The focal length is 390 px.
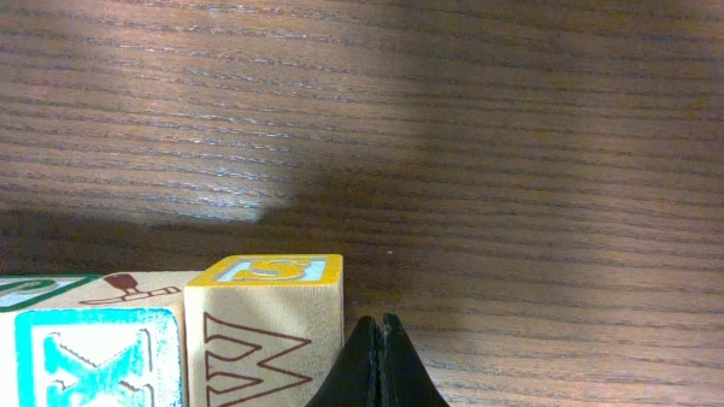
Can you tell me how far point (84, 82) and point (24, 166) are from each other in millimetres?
27

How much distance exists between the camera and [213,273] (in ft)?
0.272

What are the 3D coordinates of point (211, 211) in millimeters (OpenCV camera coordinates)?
(-39, 2, 102)

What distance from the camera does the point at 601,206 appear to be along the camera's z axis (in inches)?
4.12

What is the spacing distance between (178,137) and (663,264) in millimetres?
135

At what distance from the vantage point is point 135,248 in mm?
102

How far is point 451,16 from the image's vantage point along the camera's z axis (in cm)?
10.1

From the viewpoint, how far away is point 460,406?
107 millimetres

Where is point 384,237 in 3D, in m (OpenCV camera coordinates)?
(0.006, 0.009, 0.104)

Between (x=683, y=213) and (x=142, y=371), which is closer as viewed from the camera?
(x=142, y=371)

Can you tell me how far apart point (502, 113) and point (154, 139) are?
9.1 cm

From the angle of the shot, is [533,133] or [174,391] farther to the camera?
[533,133]

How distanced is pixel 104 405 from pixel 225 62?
0.080 metres

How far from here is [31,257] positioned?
10.1cm

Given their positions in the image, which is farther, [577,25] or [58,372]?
[577,25]

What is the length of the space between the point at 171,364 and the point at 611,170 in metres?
0.115

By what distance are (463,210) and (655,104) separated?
6.0 centimetres

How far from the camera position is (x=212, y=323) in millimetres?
74

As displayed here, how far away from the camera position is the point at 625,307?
107 mm

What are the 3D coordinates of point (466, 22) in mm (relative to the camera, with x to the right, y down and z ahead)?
(27, -47, 101)

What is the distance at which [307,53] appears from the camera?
0.100 meters
